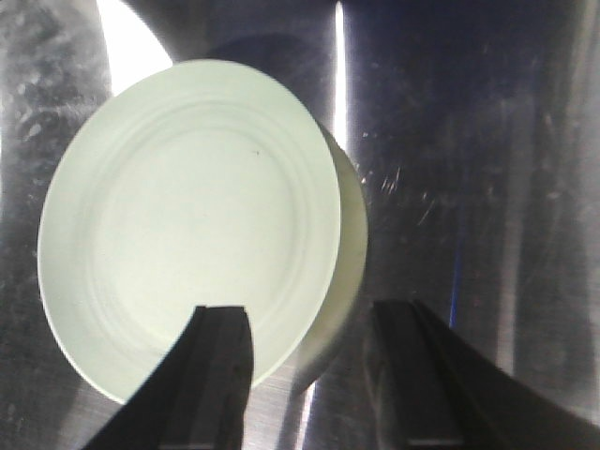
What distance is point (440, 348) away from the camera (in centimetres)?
9.1

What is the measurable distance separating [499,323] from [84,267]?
258 millimetres

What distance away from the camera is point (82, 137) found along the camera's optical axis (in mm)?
315

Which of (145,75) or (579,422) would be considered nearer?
(579,422)

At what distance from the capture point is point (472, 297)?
0.238 meters

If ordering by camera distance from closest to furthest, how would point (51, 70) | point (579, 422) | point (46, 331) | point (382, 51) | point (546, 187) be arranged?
point (579, 422)
point (546, 187)
point (382, 51)
point (46, 331)
point (51, 70)

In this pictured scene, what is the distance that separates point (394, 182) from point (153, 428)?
20.9 cm

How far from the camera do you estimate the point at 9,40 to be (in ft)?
1.328

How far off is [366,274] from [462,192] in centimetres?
6.8

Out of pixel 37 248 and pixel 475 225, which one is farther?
pixel 37 248

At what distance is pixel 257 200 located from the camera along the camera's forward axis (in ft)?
0.935

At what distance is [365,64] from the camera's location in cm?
28.3

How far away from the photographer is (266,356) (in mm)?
247

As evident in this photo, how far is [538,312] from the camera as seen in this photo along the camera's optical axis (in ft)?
0.739

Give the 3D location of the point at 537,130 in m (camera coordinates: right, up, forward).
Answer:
(0.123, 0.041, 0.241)

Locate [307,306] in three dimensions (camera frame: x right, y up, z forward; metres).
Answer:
(0.005, -0.053, 0.253)

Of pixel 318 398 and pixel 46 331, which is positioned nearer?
pixel 318 398

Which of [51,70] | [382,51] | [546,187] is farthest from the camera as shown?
[51,70]

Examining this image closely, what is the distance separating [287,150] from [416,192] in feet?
0.263

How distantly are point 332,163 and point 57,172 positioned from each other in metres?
0.192

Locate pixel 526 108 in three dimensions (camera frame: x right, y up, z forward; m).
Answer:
(0.119, 0.053, 0.245)

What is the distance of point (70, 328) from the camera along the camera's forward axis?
29.7cm

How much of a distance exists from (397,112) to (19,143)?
0.295 metres
